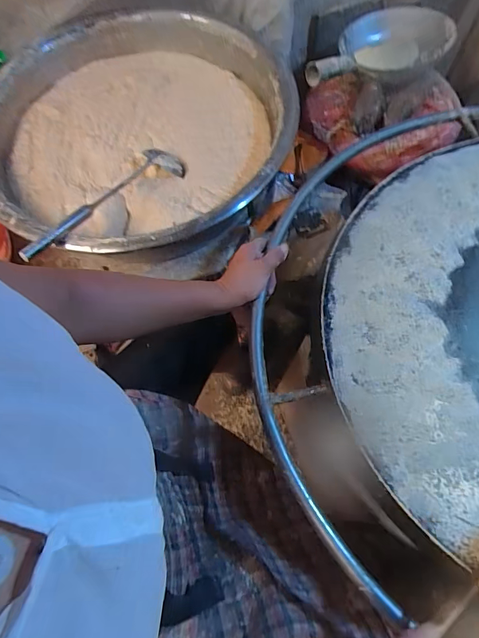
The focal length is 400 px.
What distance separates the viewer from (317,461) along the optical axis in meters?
0.92

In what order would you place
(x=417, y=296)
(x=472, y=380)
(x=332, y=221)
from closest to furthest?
1. (x=472, y=380)
2. (x=417, y=296)
3. (x=332, y=221)

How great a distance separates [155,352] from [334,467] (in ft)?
1.68

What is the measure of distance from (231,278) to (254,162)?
0.33m

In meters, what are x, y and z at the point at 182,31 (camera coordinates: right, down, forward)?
(-0.124, -0.626, 0.867)

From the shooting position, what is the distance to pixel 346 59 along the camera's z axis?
0.79 m

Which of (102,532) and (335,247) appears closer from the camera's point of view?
(102,532)

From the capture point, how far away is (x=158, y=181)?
764 millimetres

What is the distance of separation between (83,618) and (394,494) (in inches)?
13.07

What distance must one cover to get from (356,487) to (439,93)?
876mm

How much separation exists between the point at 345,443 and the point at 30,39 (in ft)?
3.61

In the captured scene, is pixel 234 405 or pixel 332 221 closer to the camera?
pixel 332 221

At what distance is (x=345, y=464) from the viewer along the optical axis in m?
0.90

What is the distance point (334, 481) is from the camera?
0.90 metres

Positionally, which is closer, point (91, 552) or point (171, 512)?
point (91, 552)

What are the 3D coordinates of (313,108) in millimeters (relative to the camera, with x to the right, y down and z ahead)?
(172, -487, 922)

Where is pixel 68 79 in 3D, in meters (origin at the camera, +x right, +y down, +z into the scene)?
(-0.376, -0.527, 0.875)

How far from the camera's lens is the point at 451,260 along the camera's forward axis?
54.0cm

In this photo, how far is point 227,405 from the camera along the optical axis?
1.33 m

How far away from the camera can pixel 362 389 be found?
1.576ft

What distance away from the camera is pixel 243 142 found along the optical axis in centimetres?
78.8

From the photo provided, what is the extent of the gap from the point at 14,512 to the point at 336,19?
1156mm

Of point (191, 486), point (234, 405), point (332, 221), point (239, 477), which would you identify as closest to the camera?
point (191, 486)
